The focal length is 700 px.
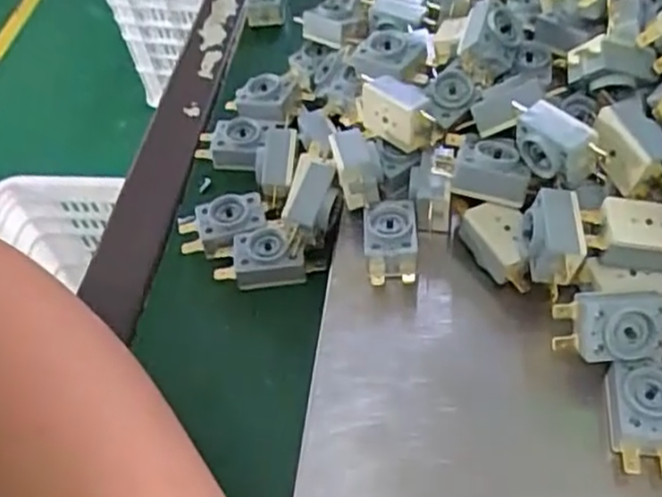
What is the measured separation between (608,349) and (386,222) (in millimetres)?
121

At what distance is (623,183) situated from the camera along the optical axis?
318mm

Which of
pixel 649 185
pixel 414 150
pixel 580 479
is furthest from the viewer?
pixel 414 150

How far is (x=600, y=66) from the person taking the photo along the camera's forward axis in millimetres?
333

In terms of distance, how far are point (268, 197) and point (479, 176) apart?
130 mm

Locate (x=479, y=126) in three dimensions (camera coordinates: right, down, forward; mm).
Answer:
(77, -63, 357)

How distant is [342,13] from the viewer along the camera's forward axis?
0.467 metres

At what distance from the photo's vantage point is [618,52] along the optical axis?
32.8 centimetres

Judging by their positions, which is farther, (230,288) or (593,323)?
(230,288)

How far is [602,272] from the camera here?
0.316m

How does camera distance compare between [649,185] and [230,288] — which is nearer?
[649,185]

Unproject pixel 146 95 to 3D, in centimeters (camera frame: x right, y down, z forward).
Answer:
(-45.5, -38.0, 178.9)

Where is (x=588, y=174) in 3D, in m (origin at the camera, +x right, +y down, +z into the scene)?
(0.122, -0.035, 0.323)

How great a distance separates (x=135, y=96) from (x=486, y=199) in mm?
1647

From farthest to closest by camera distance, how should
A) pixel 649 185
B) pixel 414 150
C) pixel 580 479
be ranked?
pixel 414 150, pixel 649 185, pixel 580 479

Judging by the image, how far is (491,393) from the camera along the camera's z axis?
1.007 ft

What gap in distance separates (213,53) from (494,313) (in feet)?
0.997

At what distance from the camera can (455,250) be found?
364 mm

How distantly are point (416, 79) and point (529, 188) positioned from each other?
0.338ft

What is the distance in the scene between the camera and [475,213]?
343mm

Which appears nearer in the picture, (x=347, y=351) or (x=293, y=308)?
(x=347, y=351)

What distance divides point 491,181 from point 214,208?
15.5 centimetres

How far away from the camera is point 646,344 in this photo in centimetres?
28.8
